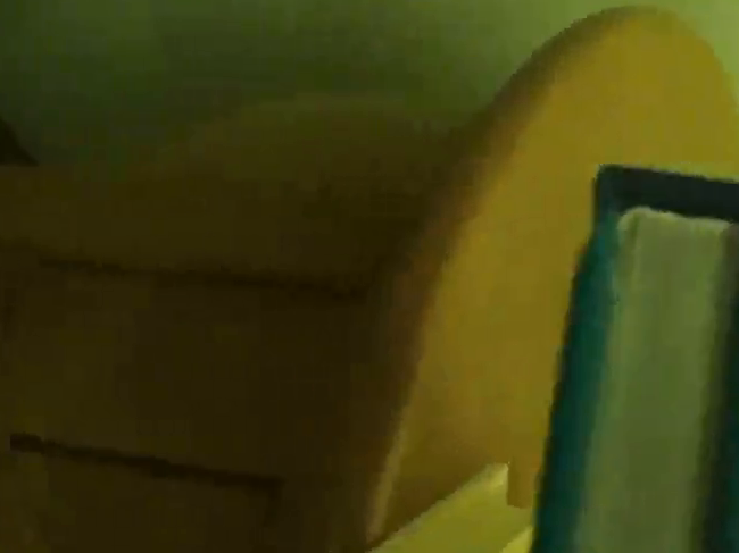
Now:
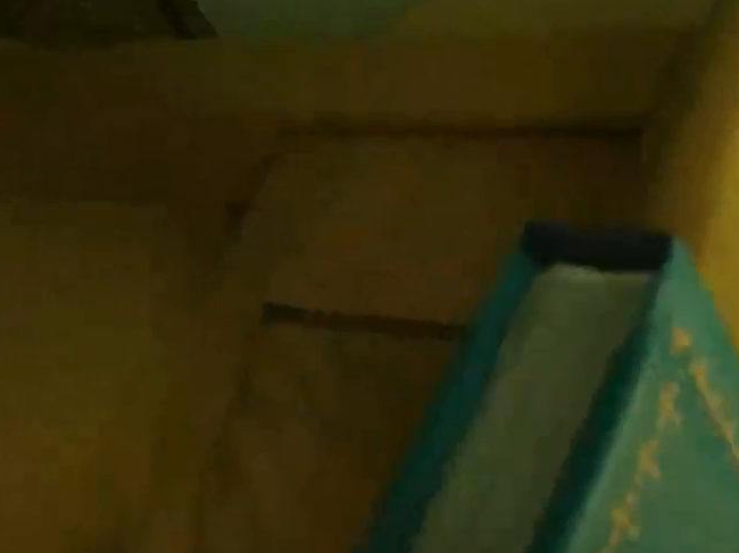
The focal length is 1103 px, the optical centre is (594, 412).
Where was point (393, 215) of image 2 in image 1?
[137, 352]
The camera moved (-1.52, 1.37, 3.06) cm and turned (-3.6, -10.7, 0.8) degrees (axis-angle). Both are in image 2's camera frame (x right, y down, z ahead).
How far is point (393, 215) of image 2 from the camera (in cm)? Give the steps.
In image 1: (137, 352)
Lens distortion: too large to triangulate
Estimated depth ≈ 23.8 cm
